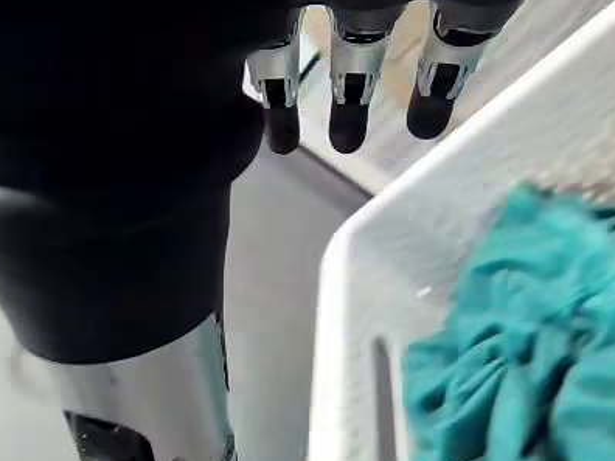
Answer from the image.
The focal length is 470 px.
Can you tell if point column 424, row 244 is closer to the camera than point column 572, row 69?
No
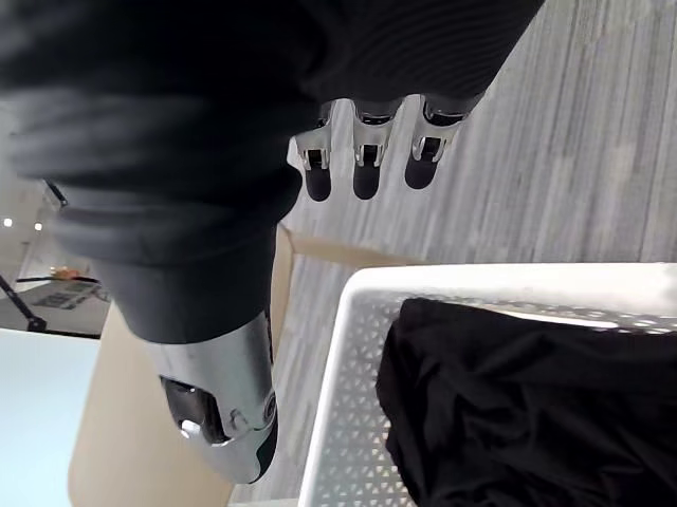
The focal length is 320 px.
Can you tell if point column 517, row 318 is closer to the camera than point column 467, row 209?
Yes
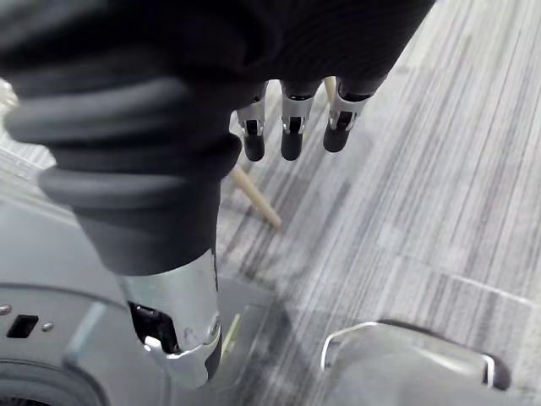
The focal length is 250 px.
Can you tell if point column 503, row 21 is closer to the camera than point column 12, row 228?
No
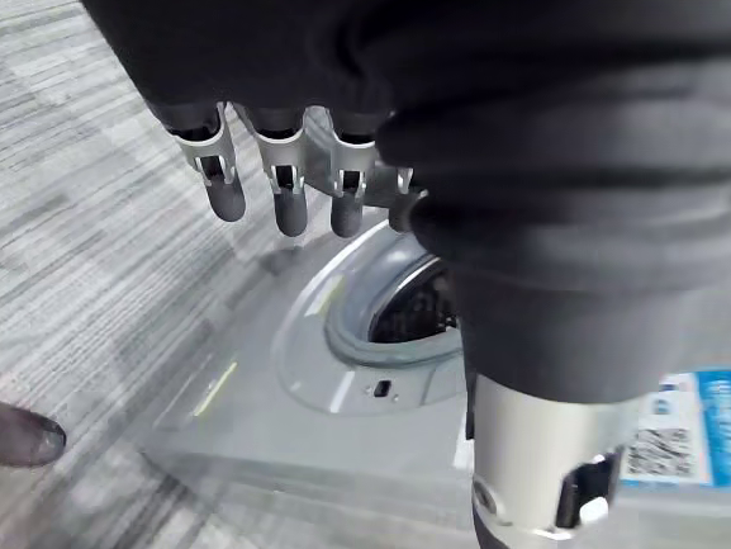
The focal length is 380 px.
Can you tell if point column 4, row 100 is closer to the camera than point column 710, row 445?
No
